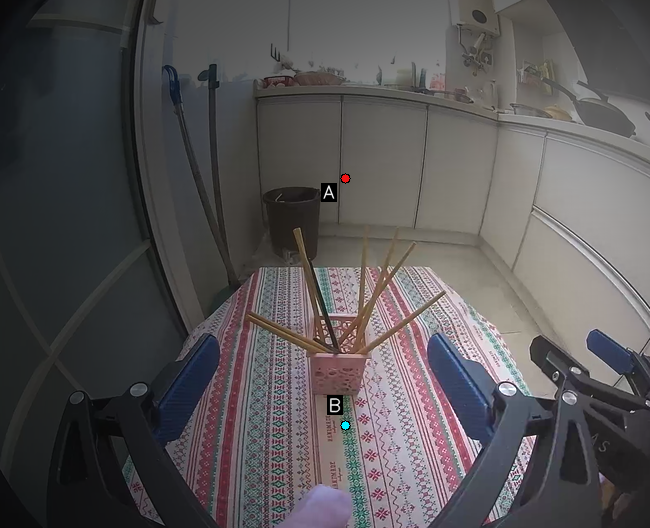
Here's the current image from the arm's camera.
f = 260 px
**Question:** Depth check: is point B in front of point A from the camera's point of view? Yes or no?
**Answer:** yes

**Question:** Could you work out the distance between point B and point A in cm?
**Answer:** 109 centimeters

